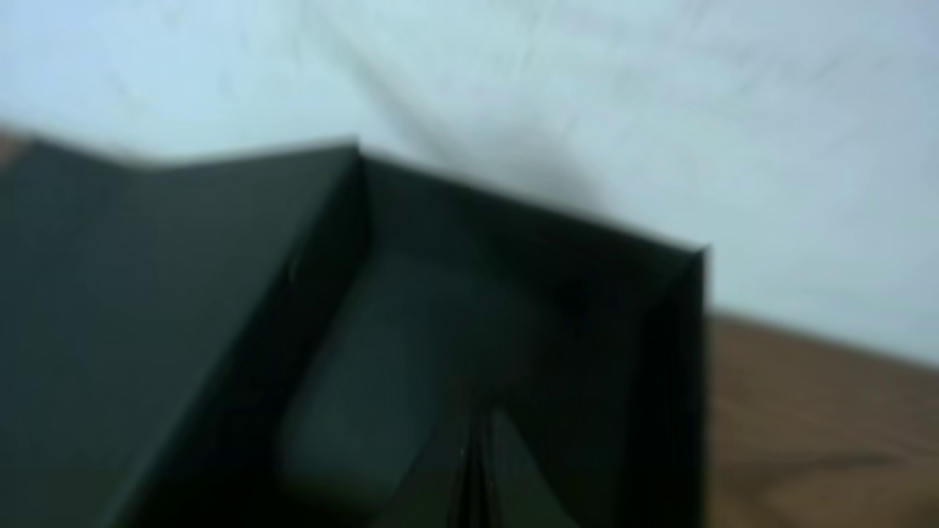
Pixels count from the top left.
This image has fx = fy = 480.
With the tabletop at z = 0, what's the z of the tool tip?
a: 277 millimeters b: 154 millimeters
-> b
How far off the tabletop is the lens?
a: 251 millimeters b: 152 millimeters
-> a
